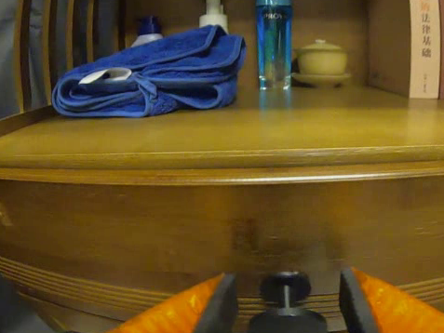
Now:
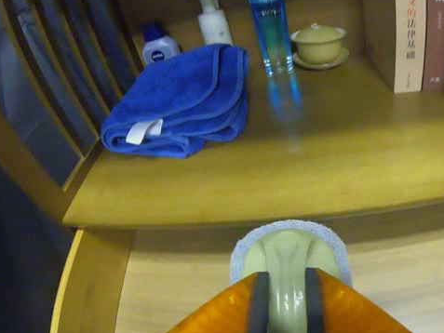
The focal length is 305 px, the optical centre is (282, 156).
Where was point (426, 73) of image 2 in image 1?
[443, 76]
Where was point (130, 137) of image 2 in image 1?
[86, 78]
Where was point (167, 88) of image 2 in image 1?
[148, 48]
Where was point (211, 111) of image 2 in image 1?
[196, 65]
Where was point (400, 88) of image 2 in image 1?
[416, 93]
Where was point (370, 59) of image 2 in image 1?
[374, 87]
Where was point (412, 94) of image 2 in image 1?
[430, 100]
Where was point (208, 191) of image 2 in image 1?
[161, 135]
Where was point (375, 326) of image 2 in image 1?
on the gripper
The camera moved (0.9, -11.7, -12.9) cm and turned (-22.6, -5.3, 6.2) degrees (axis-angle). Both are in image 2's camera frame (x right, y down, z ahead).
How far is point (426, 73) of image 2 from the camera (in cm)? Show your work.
Same point in image 1: (443, 76)
Lens distortion: too large to triangulate
Depth by eye ~ 36.2 cm
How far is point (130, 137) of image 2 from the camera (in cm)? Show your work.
Same point in image 1: (86, 78)
Lens distortion: too large to triangulate
Depth by eye ~ 32.3 cm
